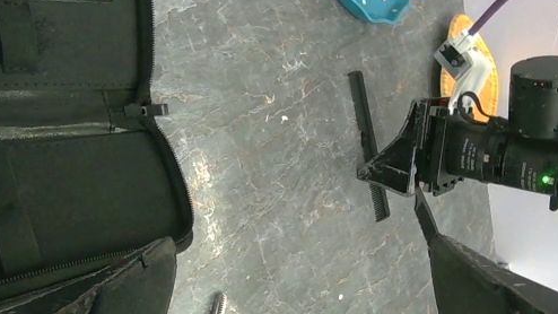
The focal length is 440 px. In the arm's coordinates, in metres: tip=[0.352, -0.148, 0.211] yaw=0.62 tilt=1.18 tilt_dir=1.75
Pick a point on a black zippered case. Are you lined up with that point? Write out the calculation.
Black zippered case: pixel (63, 186)
Spot straight below the gripper: (96, 243)
Error right in the picture ≈ -0.019 m
Error up in the picture ≈ 0.035 m
Picture right, in the arm's axes = (cos(yaw), sin(yaw)) = (cos(0.62), sin(0.62)) = (0.814, 0.581)
Picture up, in the arm's axes = (-sin(yaw), cos(yaw)) = (-0.581, 0.814)
Move = error right · picture right + error up · picture up = -0.019 · (0.814, 0.581) + 0.035 · (-0.581, 0.814) = (-0.036, 0.017) m
Goal = tip + move = (0.352, -0.148) + (-0.036, 0.017) = (0.316, -0.131) m
Distance to move = √((-0.036)² + 0.017²) = 0.040 m
Lined up (within 0.02 m)? 0.040 ≥ 0.02, so no
